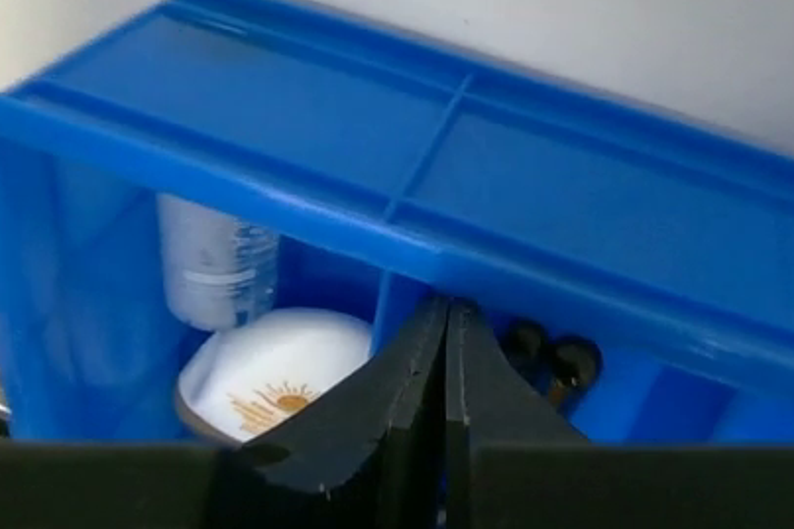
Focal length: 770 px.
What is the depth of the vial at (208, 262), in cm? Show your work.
True size ≈ 3.2 cm
Opposite edges: (164, 262), (276, 262)
Size in pixels = 276 - 164 = 112 px
Depth = focal length · true size / size in pixels = 770 · 3.2 / 112 = 22.0 cm
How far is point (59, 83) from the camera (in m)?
0.161
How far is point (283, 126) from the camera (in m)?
0.165
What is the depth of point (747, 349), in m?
0.133
